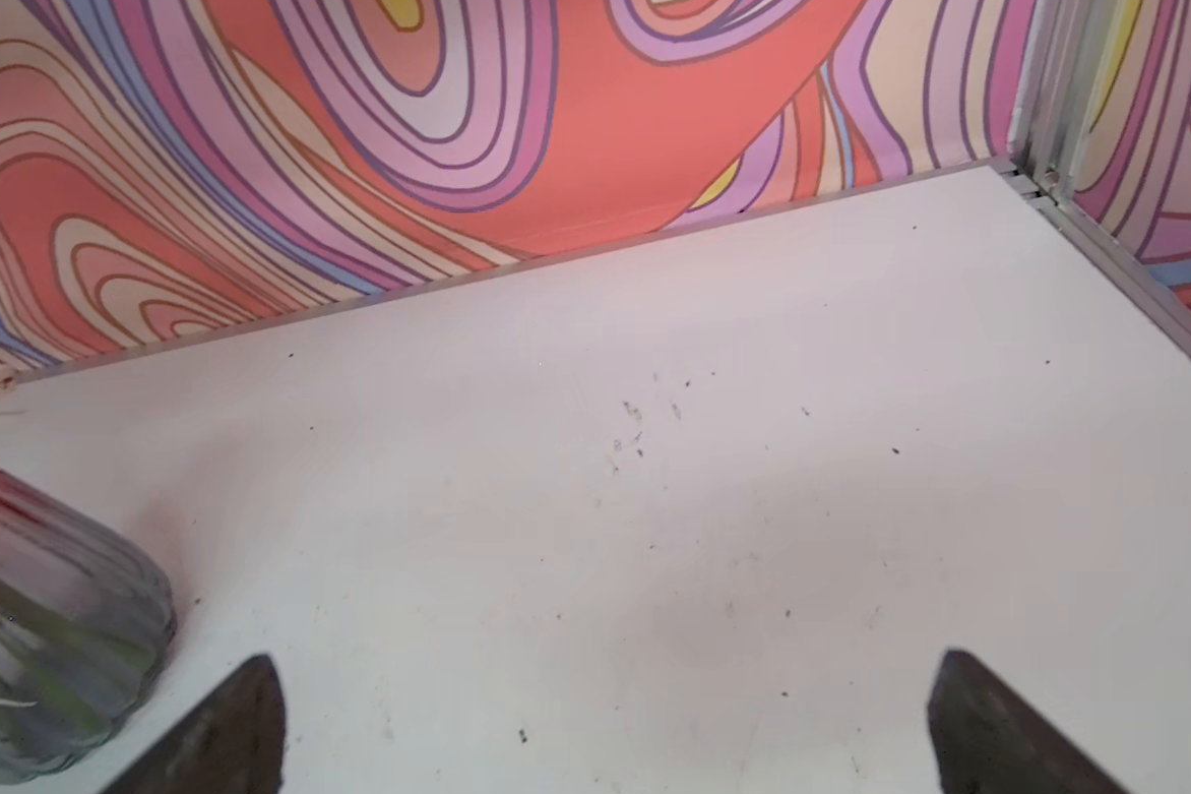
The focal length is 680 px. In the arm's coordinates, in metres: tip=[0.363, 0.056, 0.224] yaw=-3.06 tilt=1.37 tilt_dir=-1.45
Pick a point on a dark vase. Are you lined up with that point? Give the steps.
Dark vase: at (49, 626)
Spot straight below the gripper: below the picture
Error right in the picture ≈ -0.261 m
Error up in the picture ≈ 0.108 m
Picture right, in the arm's axes = (cos(yaw), sin(yaw)) = (cos(-3.06), sin(-3.06)) = (-0.997, -0.082)
Picture up, in the arm's axes = (-sin(yaw), cos(yaw)) = (0.082, -0.997)
Move = error right × picture right + error up × picture up = -0.261 × (-0.997, -0.082) + 0.108 × (0.082, -0.997) = (0.269, -0.086) m
New position = tip + move = (0.363, 0.056) + (0.269, -0.086) = (0.632, -0.030) m
Length of the move = √(0.269² + (-0.086)²) = 0.282 m
Lined up (within 0.02 m)? 0.282 ≥ 0.02, so no
